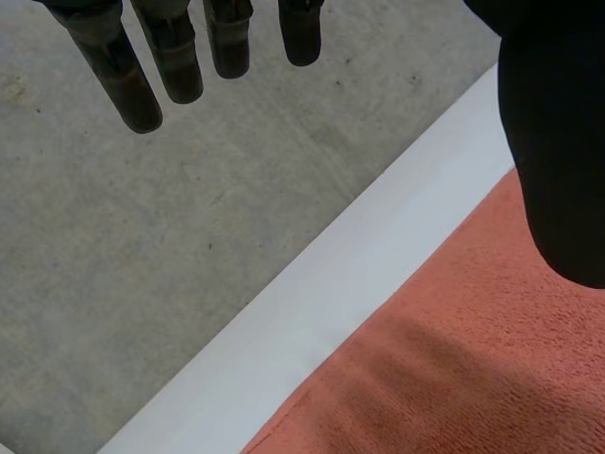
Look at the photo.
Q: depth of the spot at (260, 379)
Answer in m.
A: 0.407 metres
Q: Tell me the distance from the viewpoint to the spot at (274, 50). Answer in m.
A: 0.637 metres
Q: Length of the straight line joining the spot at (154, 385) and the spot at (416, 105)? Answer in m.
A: 0.586 metres
